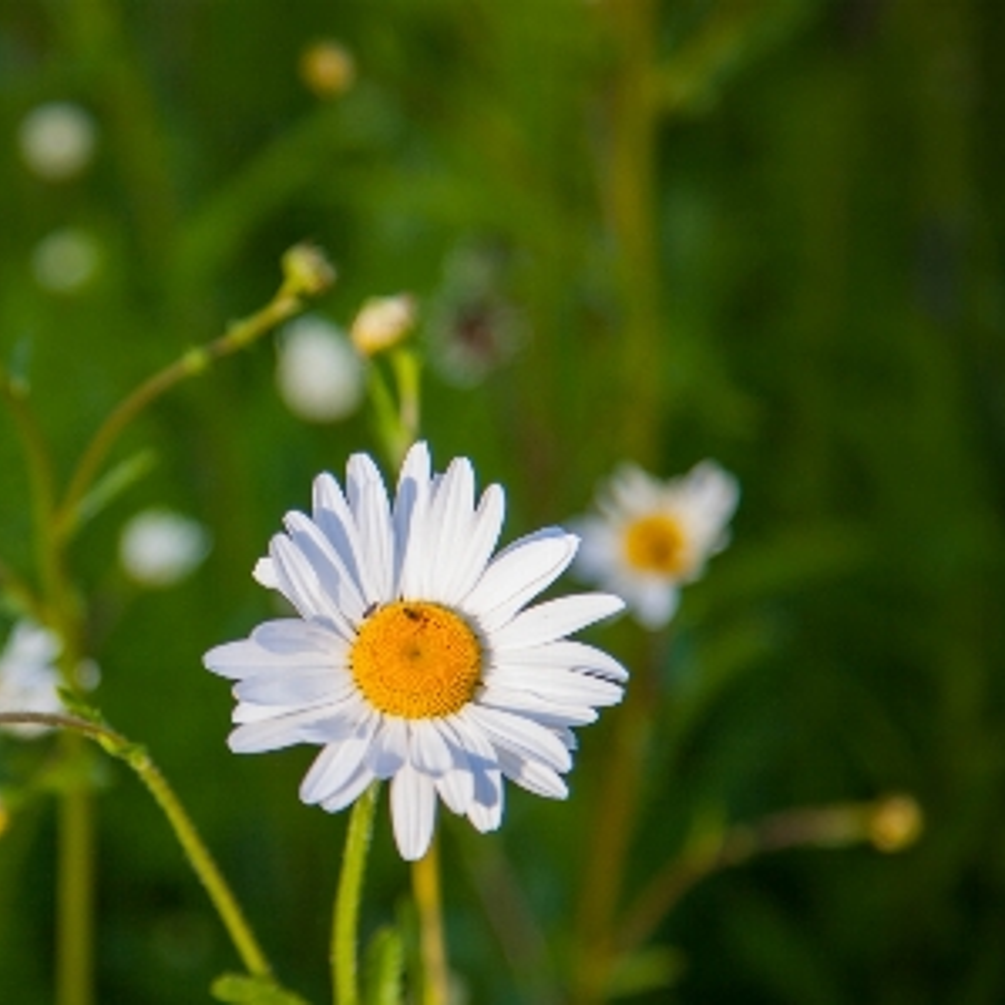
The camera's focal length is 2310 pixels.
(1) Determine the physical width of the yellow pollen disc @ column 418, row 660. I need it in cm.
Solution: Maybe 1.3 centimeters.
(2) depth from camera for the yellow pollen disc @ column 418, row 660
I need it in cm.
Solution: That's 21.7 centimeters.
